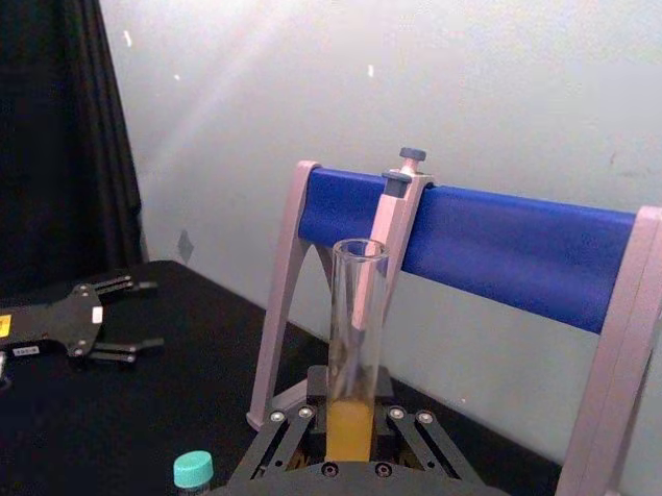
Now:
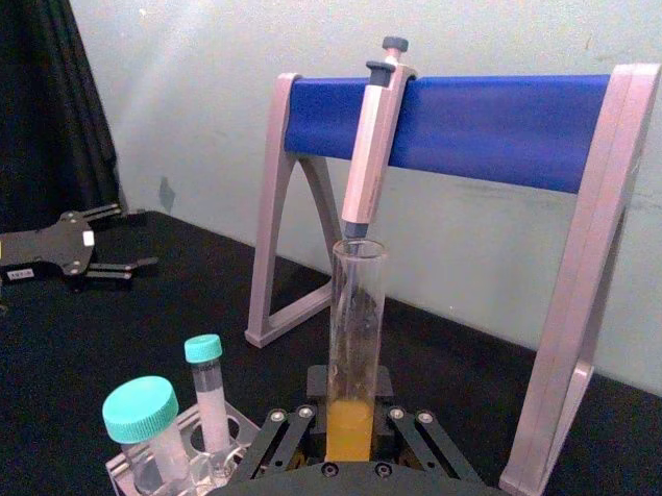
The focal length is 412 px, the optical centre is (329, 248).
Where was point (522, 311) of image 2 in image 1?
[540, 417]
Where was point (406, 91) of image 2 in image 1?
[422, 197]
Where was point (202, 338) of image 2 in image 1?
[194, 457]
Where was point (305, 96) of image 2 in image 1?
[322, 185]
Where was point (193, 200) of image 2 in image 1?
[210, 255]
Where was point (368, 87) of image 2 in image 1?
[383, 195]
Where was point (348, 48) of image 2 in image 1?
[370, 132]
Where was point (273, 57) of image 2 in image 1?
[296, 132]
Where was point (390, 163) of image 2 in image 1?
[403, 267]
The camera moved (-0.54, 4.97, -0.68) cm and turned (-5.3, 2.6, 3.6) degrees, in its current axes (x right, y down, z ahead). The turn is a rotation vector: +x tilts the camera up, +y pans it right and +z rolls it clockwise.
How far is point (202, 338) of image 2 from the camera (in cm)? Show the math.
Same point in image 1: (194, 457)
Lens distortion: small
Corrected for the turn = (194, 457) rotated by (5.3, -2.6, -3.6) degrees = (191, 422)
Shift in y = 422 - 338 = 84 px
Pixels from centre = 422 - 248 = 174 px
Depth = (focal length × move down - pixels from centre × move ahead) / shift = (412 × 4.97 - 174 × (-0.68)) / 84 = (2047.64 - (-118.32)) / 84 = 2165.96 / 84 = 25.8 cm
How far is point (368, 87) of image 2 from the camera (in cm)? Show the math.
Same point in image 1: (383, 195)
Lens distortion: small
Corrected for the turn = (383, 195) rotated by (5.3, -2.6, -3.6) degrees = (360, 153)
Shift in y = 153 - 87 = 66 px
Pixels from centre = 153 - 248 = -95 px
Depth = (focal length × move down - pixels from centre × move ahead) / shift = (412 × 4.97 - (-95) × (-0.68)) / 66 = (2047.64 - 64.6) / 66 = 1983.04 / 66 = 30.0 cm
